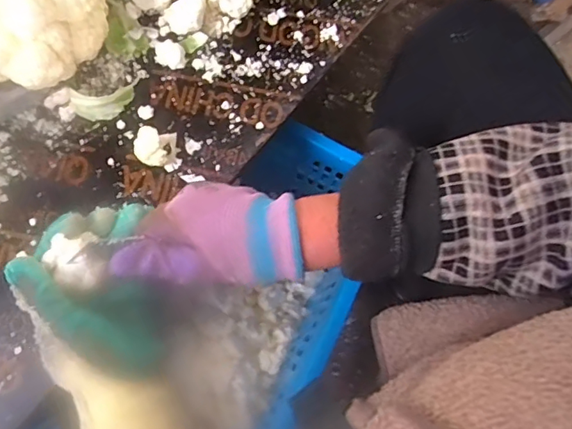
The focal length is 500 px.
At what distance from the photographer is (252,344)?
0.69 meters

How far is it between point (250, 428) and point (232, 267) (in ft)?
1.28

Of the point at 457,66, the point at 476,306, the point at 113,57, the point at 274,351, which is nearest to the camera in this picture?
the point at 476,306

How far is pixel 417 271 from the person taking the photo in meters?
0.39

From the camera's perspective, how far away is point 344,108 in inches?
37.18

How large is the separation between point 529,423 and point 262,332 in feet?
1.61

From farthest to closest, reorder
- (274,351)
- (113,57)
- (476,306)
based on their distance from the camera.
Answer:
(274,351), (113,57), (476,306)

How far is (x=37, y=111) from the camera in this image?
0.49m

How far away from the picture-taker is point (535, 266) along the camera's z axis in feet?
1.19

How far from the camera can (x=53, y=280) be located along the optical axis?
1.146ft

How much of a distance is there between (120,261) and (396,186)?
7.70 inches

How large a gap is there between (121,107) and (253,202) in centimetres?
21.2

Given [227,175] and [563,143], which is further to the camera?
[227,175]

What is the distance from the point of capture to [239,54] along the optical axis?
527 millimetres

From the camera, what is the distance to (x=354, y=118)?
0.94 m

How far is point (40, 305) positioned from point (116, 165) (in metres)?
0.19

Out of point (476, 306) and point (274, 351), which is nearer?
point (476, 306)

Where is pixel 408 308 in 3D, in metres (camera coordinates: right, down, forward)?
(0.096, 0.074, 0.422)

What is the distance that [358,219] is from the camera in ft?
1.12

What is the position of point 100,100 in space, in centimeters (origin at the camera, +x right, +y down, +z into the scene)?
(-18.8, -11.5, 48.8)

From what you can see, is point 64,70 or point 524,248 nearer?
point 524,248

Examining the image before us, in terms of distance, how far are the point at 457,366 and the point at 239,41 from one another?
0.39 meters

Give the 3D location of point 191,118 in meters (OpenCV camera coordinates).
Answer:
(-0.098, -0.099, 0.506)
